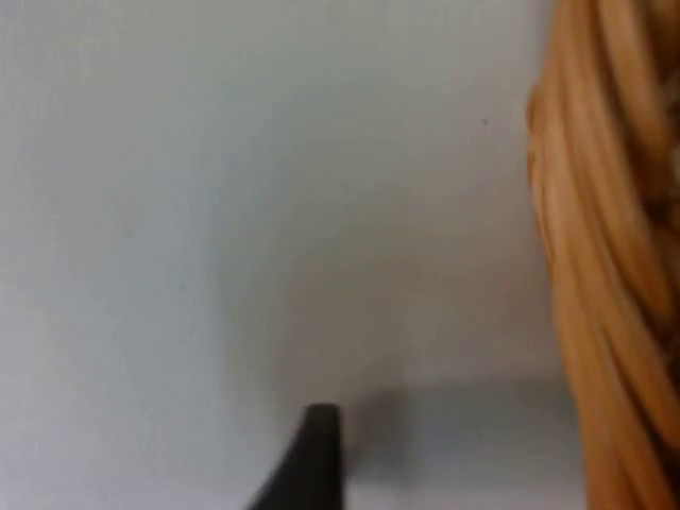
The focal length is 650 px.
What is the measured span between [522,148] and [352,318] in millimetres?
47

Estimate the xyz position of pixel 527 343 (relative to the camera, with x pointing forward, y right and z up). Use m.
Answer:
(0.136, 0.038, -0.016)

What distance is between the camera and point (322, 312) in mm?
127

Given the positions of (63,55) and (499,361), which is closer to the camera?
(63,55)

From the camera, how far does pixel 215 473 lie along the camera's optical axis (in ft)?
0.43

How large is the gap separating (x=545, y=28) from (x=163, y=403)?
10.1cm

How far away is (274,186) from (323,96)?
0.061 feet

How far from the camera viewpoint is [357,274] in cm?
12.7

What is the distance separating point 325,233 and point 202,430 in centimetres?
4.6

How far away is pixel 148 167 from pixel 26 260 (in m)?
0.03

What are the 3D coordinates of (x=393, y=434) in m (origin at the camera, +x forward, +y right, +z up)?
(0.135, 0.010, -0.035)

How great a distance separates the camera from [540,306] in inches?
5.31

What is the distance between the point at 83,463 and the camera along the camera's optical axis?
0.12 metres

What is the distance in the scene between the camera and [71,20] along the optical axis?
10.9cm

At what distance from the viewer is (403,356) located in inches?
5.20

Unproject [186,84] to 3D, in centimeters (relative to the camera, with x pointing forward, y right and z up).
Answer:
(11.4, -2.7, 3.2)

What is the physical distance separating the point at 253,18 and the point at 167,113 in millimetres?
22

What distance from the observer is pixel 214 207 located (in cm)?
11.9

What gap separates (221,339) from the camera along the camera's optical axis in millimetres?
125
